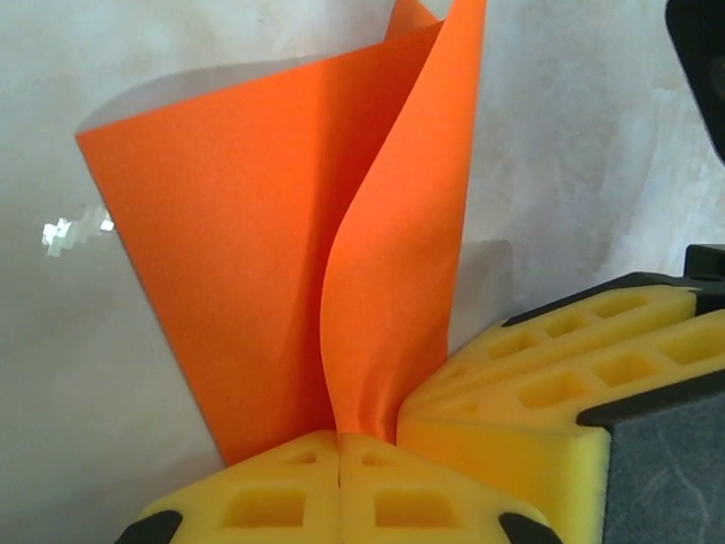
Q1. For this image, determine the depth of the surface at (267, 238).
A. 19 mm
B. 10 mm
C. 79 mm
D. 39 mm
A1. C.

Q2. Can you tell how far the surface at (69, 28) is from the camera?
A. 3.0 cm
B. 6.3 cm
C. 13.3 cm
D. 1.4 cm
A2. B.

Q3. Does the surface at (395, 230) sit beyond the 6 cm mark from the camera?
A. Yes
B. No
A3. A.

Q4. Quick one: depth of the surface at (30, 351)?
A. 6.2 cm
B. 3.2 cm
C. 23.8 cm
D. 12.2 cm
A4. A.

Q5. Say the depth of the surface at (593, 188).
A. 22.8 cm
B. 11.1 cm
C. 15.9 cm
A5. C.

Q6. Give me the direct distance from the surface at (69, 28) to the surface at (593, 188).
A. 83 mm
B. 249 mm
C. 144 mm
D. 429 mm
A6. C.

